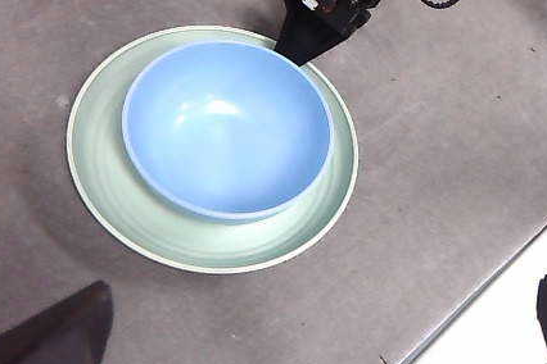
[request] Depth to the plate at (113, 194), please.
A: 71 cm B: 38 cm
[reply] B: 38 cm
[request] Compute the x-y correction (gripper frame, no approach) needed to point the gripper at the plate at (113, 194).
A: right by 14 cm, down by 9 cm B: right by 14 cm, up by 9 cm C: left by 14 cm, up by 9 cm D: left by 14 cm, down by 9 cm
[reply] D: left by 14 cm, down by 9 cm
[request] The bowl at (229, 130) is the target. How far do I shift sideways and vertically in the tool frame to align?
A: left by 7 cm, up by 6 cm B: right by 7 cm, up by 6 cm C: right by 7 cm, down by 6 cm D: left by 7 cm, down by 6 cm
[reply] D: left by 7 cm, down by 6 cm
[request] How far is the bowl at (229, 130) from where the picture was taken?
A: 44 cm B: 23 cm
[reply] A: 44 cm
